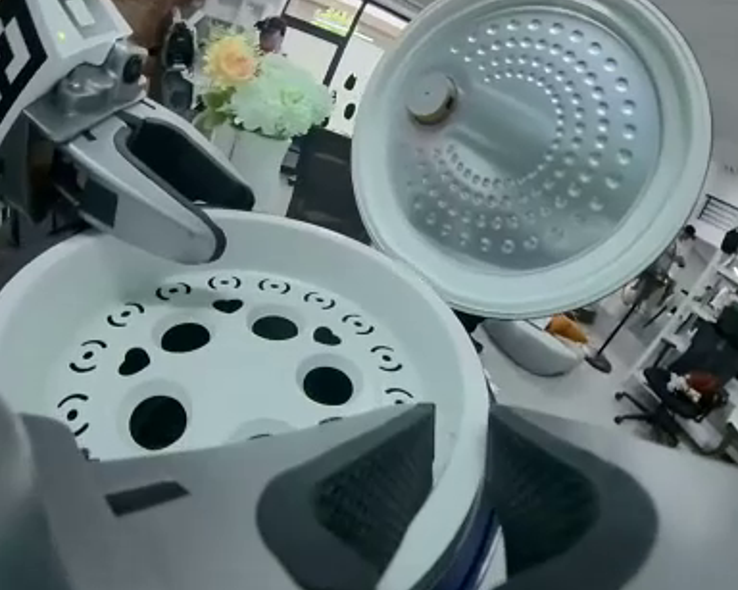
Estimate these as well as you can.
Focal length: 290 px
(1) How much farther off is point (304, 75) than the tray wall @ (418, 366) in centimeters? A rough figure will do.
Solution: 20
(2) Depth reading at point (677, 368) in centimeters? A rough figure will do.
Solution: 139
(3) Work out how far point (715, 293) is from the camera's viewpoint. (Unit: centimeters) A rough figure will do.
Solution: 148
